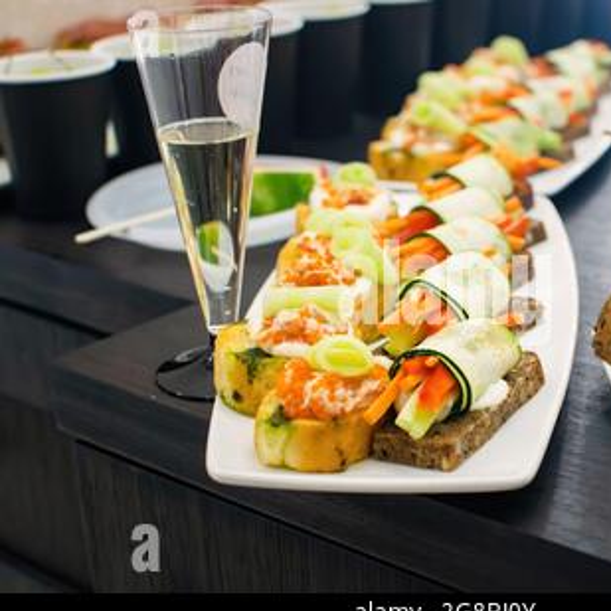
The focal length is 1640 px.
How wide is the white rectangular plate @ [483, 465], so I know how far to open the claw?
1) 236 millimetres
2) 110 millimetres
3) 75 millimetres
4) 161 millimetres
4
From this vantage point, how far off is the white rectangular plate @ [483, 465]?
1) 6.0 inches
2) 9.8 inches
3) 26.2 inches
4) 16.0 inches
3
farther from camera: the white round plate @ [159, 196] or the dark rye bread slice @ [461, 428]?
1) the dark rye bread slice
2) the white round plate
2
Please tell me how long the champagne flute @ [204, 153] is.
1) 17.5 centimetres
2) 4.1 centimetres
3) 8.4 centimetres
1
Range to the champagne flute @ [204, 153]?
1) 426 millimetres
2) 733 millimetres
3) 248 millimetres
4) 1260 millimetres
2
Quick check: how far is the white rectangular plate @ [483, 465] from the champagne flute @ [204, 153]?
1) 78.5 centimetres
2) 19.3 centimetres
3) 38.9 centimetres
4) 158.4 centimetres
2
